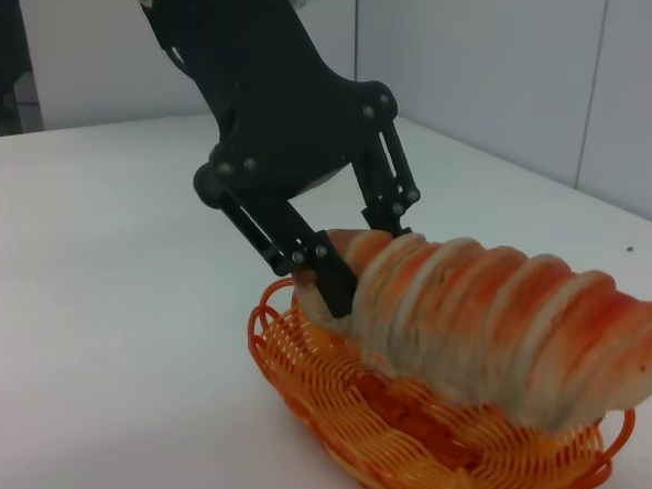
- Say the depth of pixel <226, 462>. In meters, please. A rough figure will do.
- 0.29 meters.
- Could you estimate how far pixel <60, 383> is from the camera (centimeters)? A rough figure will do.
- 35 centimeters.
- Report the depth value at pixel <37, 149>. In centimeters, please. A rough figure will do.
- 73 centimeters.
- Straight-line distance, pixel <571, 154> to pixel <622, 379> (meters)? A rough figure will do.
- 0.45 meters.
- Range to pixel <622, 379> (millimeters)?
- 197 millimeters.
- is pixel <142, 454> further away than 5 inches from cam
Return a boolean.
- True
